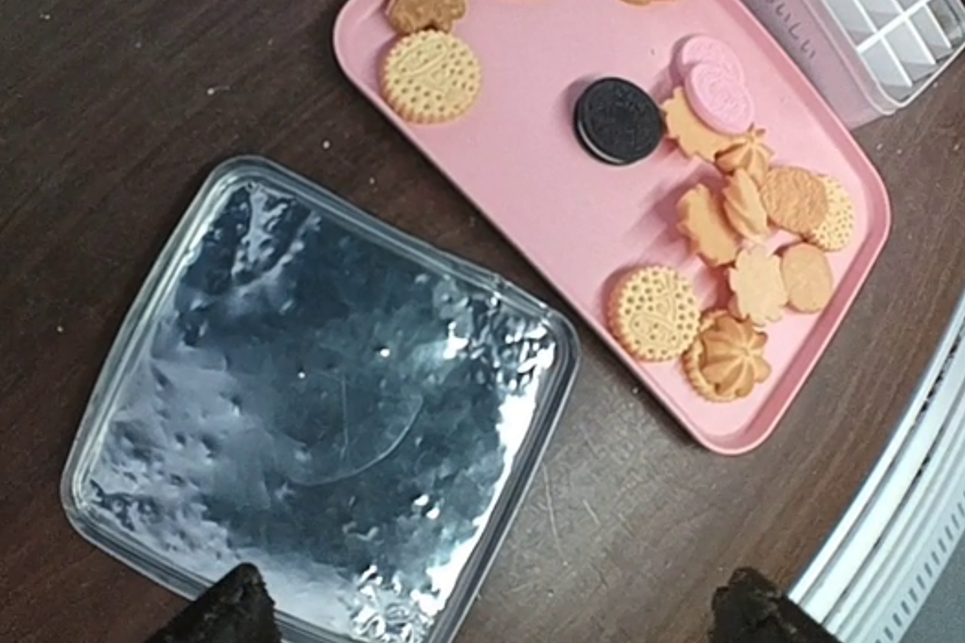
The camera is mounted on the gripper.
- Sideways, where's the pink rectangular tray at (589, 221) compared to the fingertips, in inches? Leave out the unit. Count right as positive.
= 1.8
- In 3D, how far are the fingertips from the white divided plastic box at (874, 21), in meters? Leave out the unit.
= 0.412
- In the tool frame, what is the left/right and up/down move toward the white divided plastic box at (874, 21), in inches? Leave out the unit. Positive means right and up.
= 9.8, 4.3
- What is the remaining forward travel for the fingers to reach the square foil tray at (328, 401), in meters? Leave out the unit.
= 0.151
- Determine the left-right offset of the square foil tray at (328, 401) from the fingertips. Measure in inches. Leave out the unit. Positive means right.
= -2.8
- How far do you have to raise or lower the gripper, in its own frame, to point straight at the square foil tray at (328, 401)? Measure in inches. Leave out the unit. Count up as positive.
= -2.5
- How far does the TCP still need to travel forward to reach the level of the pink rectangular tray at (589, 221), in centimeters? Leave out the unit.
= 22.2
